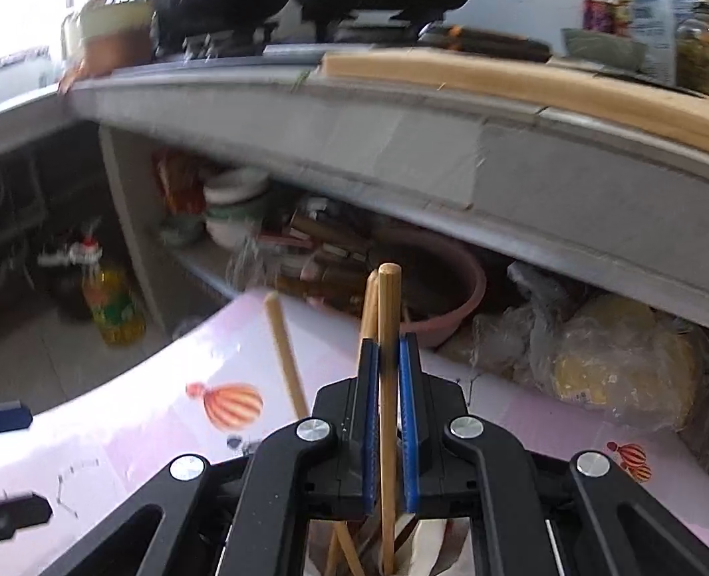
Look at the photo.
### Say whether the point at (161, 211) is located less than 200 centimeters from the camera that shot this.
Yes

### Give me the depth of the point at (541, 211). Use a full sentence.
The point at (541, 211) has a depth from the camera of 20.7 centimeters.

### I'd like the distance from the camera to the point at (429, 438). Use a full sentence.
The z-distance from the camera to the point at (429, 438) is 8.1 centimeters.

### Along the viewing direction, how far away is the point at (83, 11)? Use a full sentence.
The distance from the camera to the point at (83, 11) is 66.2 centimeters.

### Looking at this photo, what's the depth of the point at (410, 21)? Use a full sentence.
The z-distance from the camera to the point at (410, 21) is 47.8 centimeters.

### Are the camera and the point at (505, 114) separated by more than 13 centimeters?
Yes

